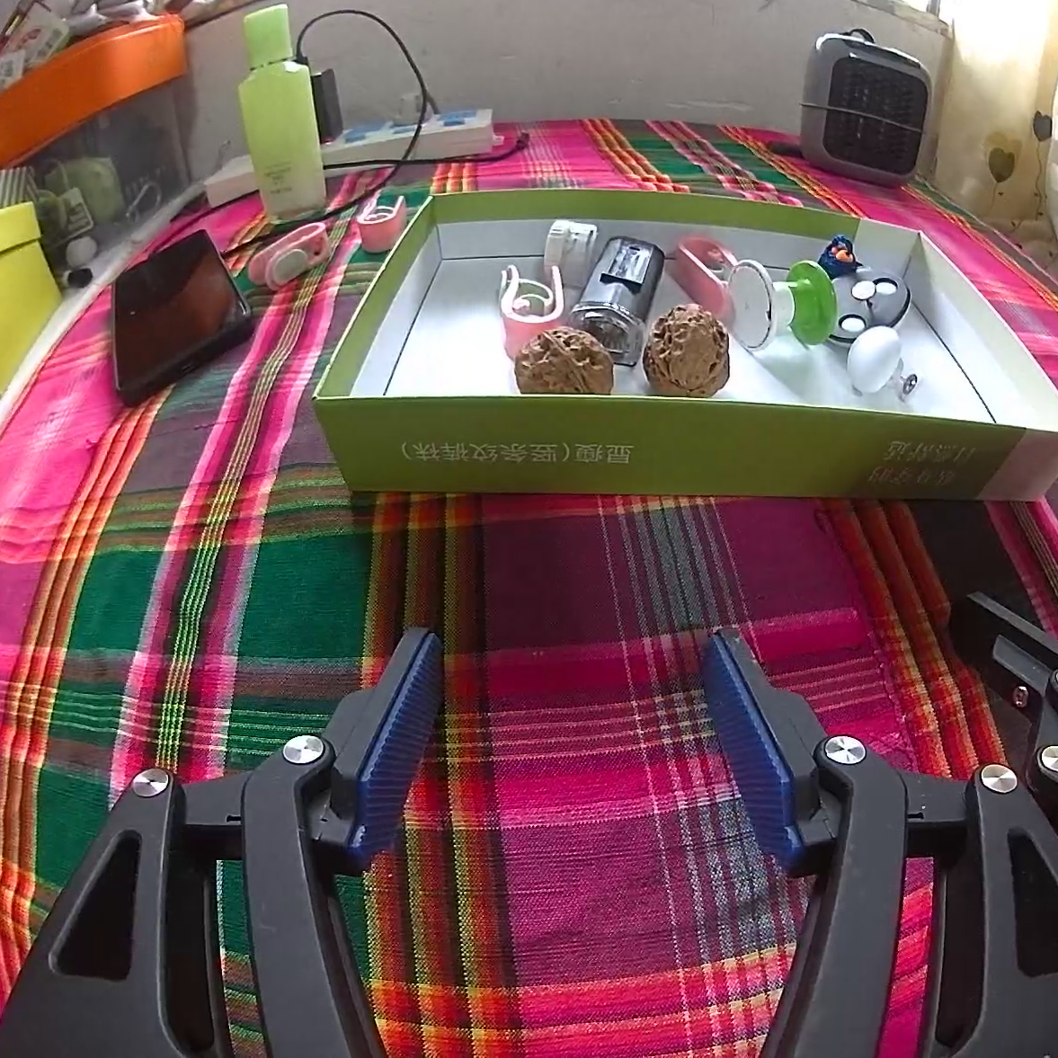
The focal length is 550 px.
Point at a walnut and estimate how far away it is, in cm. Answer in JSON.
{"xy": [685, 358], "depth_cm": 15.8}
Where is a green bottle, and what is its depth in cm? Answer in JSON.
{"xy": [275, 98], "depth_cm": 23.8}
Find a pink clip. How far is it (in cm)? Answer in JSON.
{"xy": [300, 248], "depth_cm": 23.9}
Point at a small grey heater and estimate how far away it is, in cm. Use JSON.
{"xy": [865, 93], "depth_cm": 31.8}
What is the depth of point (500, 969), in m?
0.080
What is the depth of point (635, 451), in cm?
13.9
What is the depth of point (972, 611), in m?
0.115
